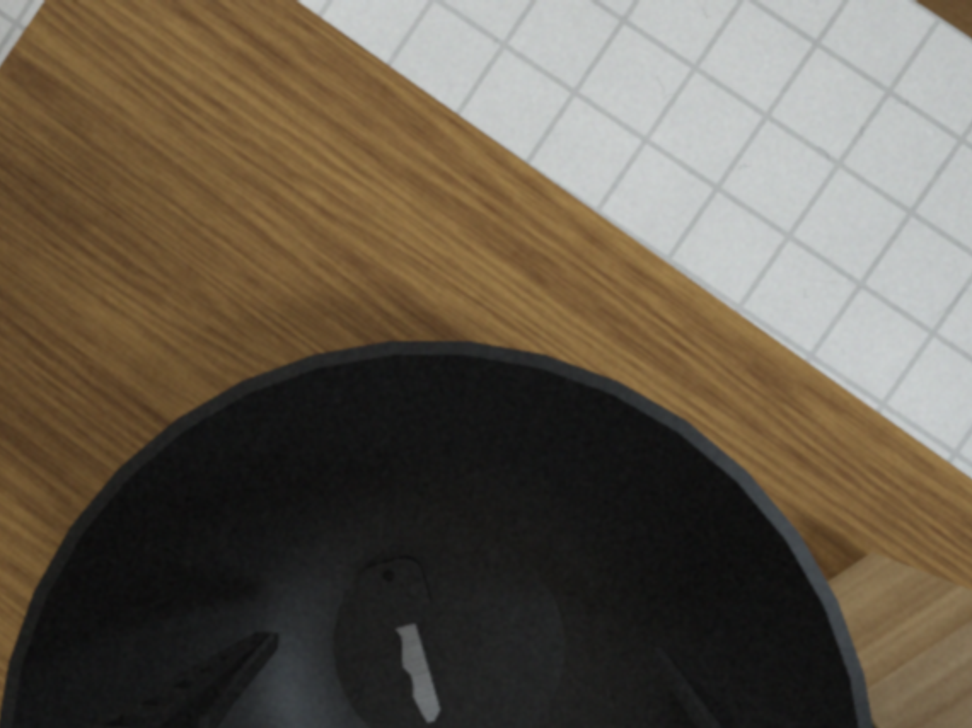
To touch the cube, the robot must shift its gripper 122 millimetres to the right, 5 millimetres down and 12 millimetres back.
To line up on the bowl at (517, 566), the camera view shows the gripper should go up.
Relative to the gripper's fingertips, the surface at (447, 502) is positioned 6 millimetres to the left, 35 millimetres up and 27 millimetres forward.
You point straight at the surface at (831, 575) after moving 121 millimetres to the right and 10 millimetres up.
